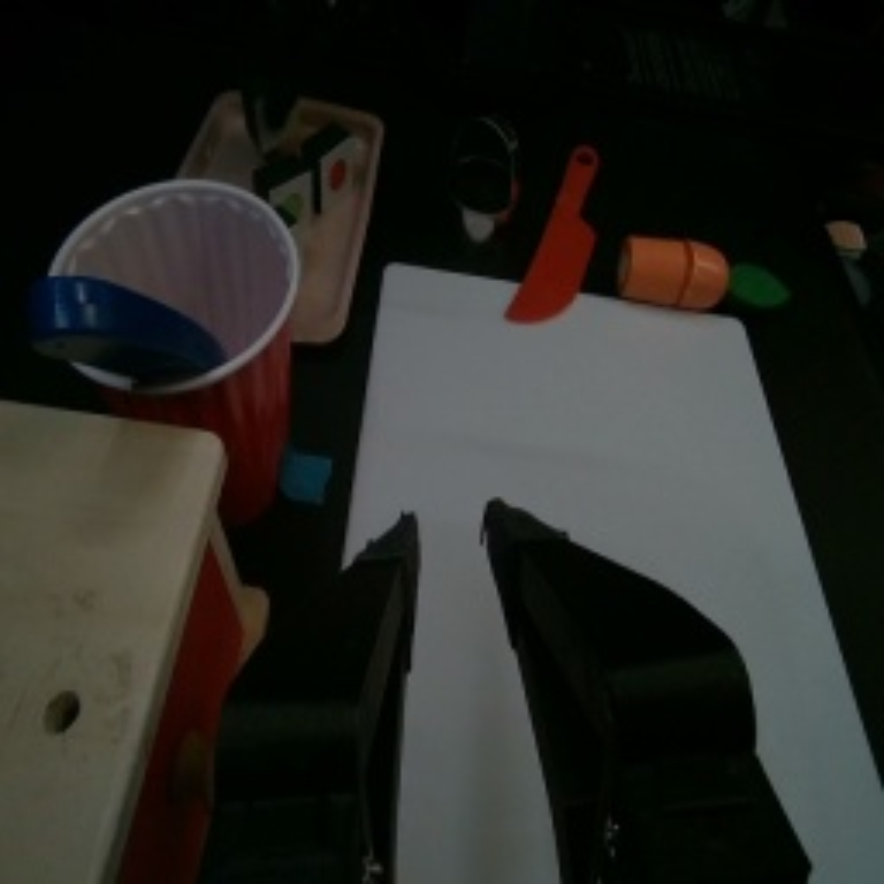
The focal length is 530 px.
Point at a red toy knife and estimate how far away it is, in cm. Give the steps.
Pixel: (557, 271)
Endpoints: (546, 232), (591, 250)
Apparent size = √((591 - 546)² + (250 - 232)²) = 48 px
Real size ≈ 3.5 cm
Depth = focal length × real size / apparent size = 530 × 3.5 / 48 = 38.6 cm
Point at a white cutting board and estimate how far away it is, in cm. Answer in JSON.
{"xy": [647, 436], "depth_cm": 33.1}
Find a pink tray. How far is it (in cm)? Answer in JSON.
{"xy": [222, 150], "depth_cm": 42.8}
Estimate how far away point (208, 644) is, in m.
0.203
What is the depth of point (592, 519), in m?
0.301
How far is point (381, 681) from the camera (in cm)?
8.6
